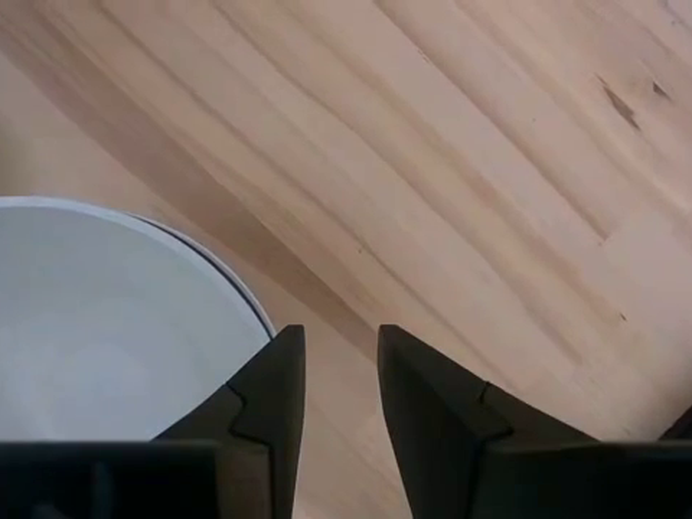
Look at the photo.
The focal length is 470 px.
Q1. Find the distance between the point at [524, 493] and the camera. I need it in centimetres. Return JSON.
A1. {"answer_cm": 5.2}

Q2. Along the viewing direction, how far away is the point at [332, 420] in centimetres? Return JSON.
A2. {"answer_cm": 24.4}

Q3. What's the depth to the point at [537, 156] in centimetres? Return JSON.
A3. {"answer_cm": 25.1}

